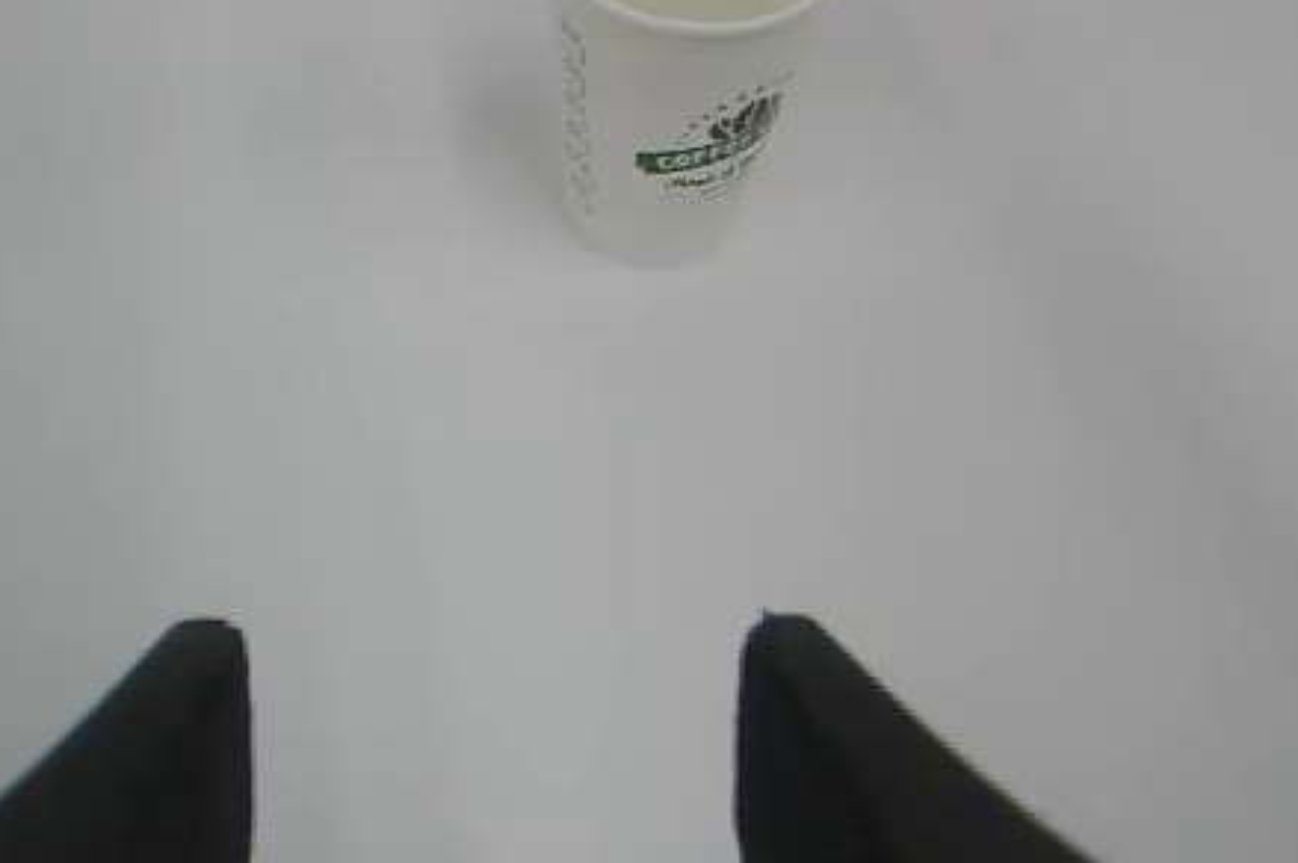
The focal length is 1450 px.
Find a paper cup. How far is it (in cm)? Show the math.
Pixel: (687, 48)
Edges: (556, 55), (812, 30)
Span in the image = √((812 − 556)² + (55 − 30)²) = 257 px
Actual span ≈ 7.2 cm
Distance = focal length × actual span ÷ span in the image = 1450 × 7.2 ÷ 257 = 40.6 cm
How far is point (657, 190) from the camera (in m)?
0.438
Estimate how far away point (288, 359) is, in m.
0.453
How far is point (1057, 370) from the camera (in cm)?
45.2
